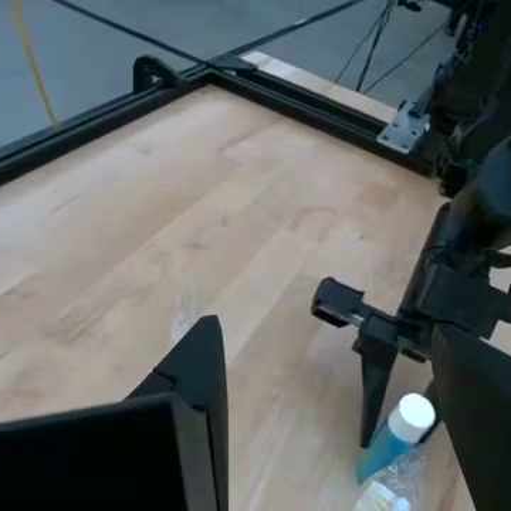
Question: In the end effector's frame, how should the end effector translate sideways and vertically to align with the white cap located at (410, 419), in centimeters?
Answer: 4.3 cm right, 12.9 cm down.

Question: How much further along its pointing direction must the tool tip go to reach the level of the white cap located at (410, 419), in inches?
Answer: 5.1 in.

